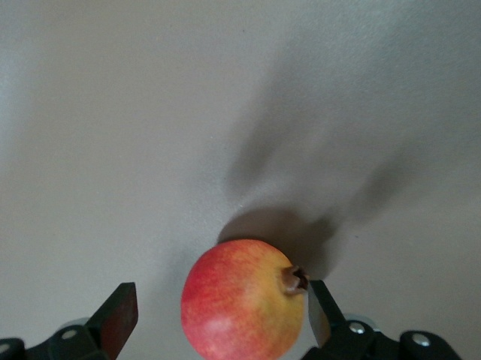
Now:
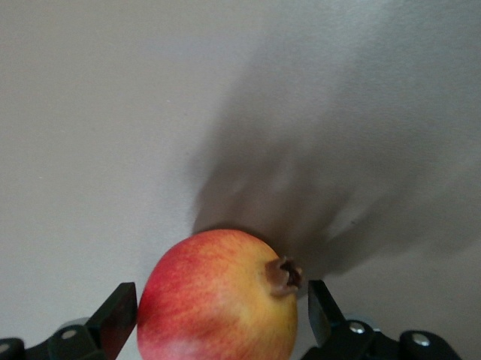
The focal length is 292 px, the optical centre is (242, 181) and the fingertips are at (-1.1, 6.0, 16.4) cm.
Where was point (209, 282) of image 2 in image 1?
[240, 281]
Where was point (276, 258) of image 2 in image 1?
[290, 265]
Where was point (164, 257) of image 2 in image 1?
[202, 258]
